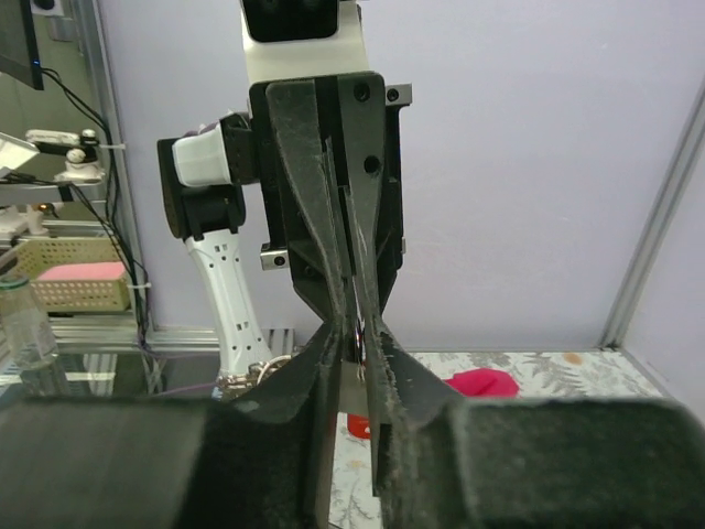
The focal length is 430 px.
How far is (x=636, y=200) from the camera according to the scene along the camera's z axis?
844 millimetres

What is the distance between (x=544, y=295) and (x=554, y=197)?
22.2 centimetres

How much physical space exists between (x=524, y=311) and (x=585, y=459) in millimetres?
982

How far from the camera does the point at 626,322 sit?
95.3 cm

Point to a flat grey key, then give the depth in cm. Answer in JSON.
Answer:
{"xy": [354, 381], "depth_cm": 16.2}

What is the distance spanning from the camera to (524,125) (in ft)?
2.49

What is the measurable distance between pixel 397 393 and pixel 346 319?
0.277 feet

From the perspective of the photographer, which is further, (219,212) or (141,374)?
(141,374)

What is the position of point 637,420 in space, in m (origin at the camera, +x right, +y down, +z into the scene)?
(0.022, 0.012, 0.033)

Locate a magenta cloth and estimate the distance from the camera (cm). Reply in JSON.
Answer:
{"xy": [483, 382], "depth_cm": 69.8}

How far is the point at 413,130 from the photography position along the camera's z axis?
0.75m

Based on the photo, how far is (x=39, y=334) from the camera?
734 mm

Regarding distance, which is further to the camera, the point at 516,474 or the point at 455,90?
the point at 455,90

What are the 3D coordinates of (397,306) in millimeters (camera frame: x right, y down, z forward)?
(86, 79, 913)

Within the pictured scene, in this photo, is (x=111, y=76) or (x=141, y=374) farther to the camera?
(x=141, y=374)

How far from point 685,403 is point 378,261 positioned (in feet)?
2.90

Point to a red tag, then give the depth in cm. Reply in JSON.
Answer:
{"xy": [357, 425], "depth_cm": 67.9}

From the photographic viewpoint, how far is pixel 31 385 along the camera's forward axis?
2.379 feet

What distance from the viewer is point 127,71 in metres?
0.67

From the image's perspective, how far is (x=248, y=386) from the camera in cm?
55.1
